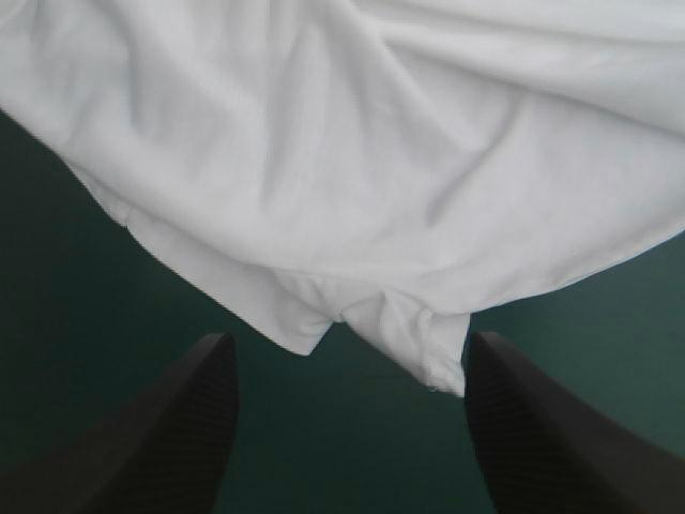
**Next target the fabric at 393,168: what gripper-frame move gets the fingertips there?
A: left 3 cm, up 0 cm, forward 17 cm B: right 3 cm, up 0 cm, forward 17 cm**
B

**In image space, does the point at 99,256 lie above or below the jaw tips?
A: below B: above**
B

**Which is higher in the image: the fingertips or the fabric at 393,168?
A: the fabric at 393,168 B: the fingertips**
A

